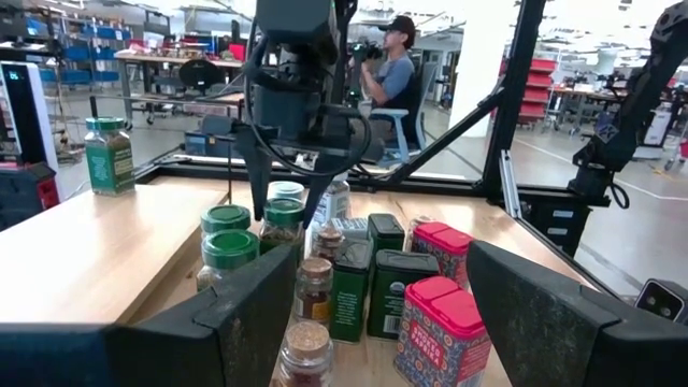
- From the camera's viewpoint, would 'go left of the green-lidded jar at column 105, row 140' be a good hint for finding the green jar at column 283, row 221?
- No
- If this photo were rotated 180 degrees, would the green-lidded jar at column 105, row 140 end up to the left or right of the green jar at column 283, row 221?
- Right
